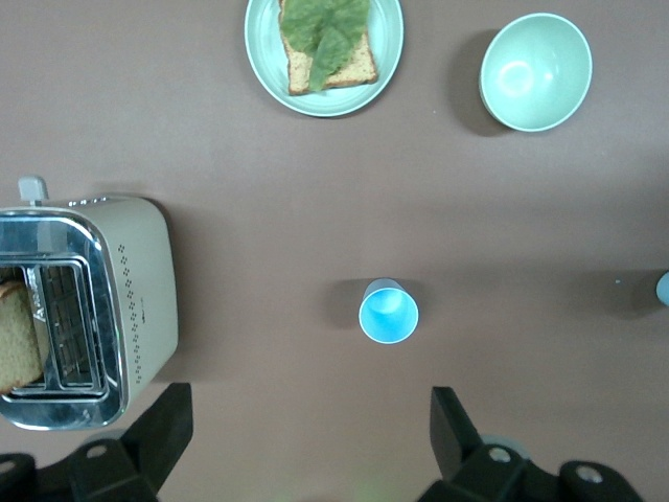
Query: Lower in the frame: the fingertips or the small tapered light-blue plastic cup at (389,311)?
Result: the fingertips
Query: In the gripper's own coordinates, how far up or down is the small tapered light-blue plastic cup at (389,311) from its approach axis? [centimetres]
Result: down 5.5 cm
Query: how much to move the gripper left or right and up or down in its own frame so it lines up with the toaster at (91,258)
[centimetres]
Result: left 24.1 cm / up 3.7 cm
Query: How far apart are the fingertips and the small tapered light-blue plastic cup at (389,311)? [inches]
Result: around 16.9 in
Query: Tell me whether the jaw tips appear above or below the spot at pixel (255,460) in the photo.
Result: above
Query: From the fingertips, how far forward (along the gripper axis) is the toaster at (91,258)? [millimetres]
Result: around 250 mm
